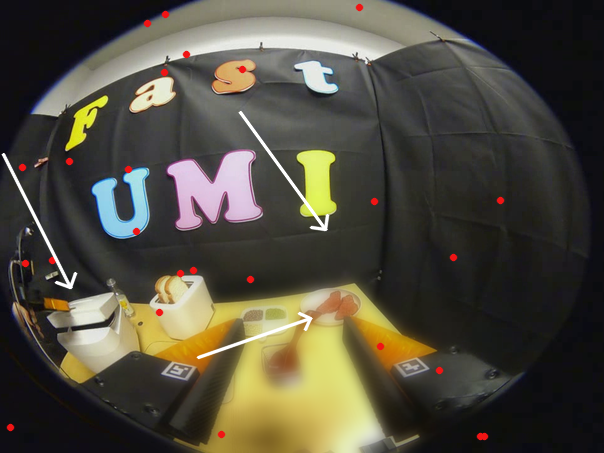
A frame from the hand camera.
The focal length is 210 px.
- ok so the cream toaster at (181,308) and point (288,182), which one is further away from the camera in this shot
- point (288,182)
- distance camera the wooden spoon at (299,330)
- 34.7 cm
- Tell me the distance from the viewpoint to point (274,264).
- 82.7 cm
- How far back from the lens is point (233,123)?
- 69.8 cm
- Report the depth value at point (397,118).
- 79.6 cm
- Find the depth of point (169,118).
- 58.9 cm
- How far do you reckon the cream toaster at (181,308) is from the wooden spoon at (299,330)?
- 33.4 cm
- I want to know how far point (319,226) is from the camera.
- 85.9 cm
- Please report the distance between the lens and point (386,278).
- 97.9 cm
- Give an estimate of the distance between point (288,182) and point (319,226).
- 24.7 cm
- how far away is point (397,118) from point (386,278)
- 94.6 cm
